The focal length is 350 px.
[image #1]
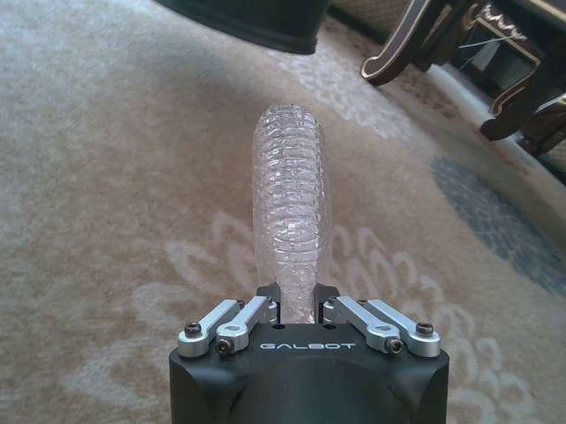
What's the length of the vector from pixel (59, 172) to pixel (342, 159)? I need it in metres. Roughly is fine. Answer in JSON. {"value_m": 0.38}
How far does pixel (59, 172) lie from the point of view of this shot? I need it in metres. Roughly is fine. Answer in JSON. {"value_m": 0.25}
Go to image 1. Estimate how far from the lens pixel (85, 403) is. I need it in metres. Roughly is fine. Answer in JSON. {"value_m": 0.17}
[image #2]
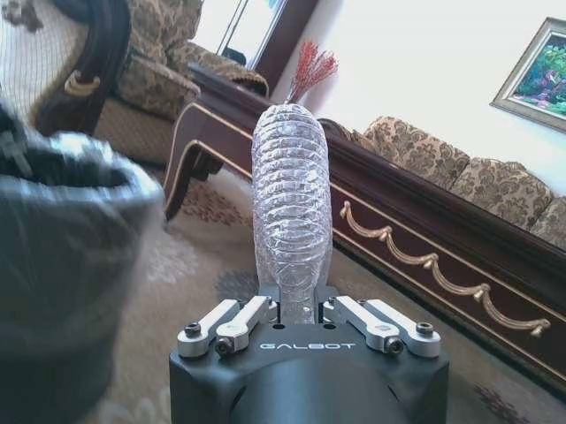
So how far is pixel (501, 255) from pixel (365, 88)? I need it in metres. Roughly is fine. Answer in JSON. {"value_m": 2.63}
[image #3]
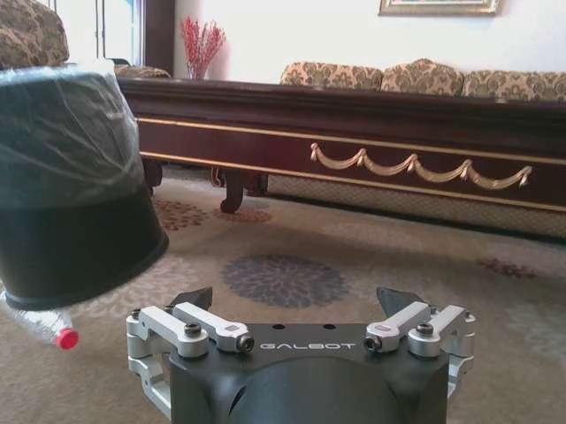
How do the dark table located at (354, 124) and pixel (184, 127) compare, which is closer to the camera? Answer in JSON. {"value": "dark table located at (354, 124)"}
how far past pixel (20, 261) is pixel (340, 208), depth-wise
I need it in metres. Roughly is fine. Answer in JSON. {"value_m": 1.68}
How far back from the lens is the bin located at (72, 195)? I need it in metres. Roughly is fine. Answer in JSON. {"value_m": 0.40}
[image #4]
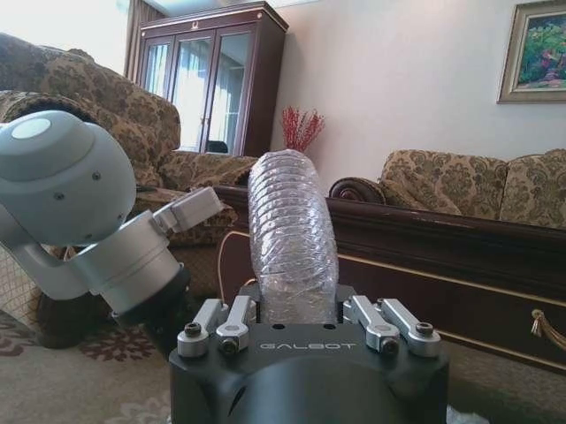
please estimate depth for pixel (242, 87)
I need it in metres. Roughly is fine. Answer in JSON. {"value_m": 2.93}
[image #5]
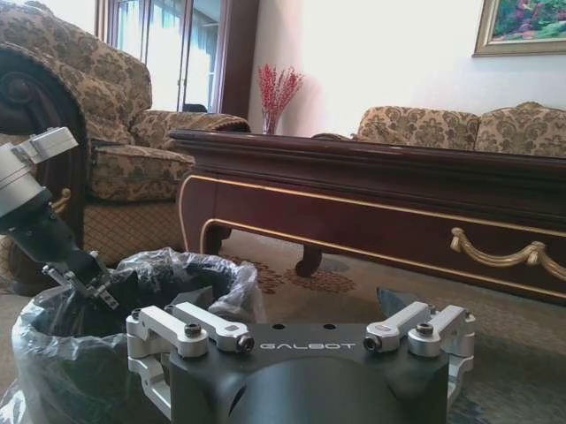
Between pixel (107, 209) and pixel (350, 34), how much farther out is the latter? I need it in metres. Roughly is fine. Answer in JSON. {"value_m": 1.59}
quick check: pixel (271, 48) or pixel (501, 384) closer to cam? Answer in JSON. {"value": "pixel (501, 384)"}
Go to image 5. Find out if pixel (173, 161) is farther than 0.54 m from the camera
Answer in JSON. {"value": true}
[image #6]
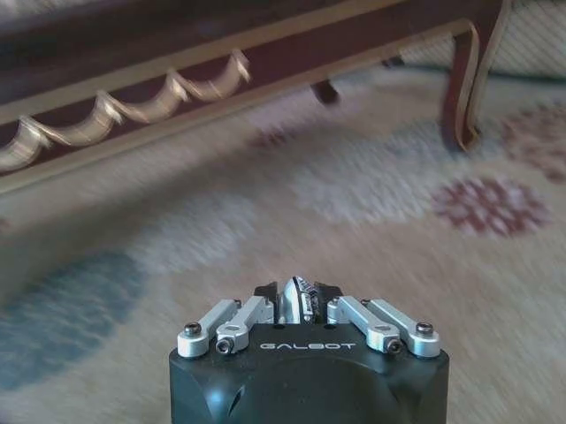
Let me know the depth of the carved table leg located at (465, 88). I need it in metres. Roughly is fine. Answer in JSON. {"value_m": 0.82}
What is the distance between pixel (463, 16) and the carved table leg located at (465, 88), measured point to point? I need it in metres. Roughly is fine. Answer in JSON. {"value_m": 0.16}
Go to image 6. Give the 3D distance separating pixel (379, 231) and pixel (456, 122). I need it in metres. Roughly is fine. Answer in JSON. {"value_m": 0.38}
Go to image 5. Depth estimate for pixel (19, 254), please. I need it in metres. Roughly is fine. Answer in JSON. {"value_m": 0.94}
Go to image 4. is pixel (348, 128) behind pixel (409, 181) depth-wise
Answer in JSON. {"value": true}
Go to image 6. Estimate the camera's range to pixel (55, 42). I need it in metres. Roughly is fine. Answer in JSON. {"value_m": 0.46}
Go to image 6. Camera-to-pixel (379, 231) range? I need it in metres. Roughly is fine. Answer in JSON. {"value_m": 0.74}
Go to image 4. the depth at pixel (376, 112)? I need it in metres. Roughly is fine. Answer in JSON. {"value_m": 2.78}
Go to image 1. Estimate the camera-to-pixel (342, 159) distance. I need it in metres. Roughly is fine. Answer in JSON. {"value_m": 0.52}
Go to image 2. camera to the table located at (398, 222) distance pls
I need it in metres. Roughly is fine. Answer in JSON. {"value_m": 0.77}
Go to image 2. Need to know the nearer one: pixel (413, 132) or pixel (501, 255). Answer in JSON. {"value": "pixel (501, 255)"}
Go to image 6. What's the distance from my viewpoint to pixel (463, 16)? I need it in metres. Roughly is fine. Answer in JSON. {"value_m": 0.71}
